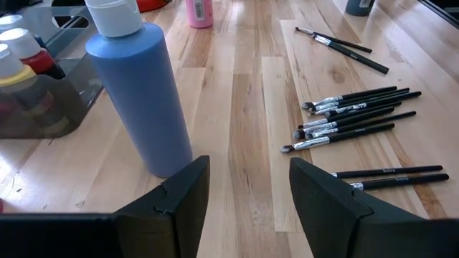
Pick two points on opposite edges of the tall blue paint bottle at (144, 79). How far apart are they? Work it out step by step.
Physical size ≈ 4.6 cm
Opposite edges: (111, 96), (171, 66)
Size in pixels = √((171 − 111)² + (96 − 66)²) = 67 px
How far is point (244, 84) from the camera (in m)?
0.333
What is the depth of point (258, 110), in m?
0.296
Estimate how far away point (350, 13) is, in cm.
48.6
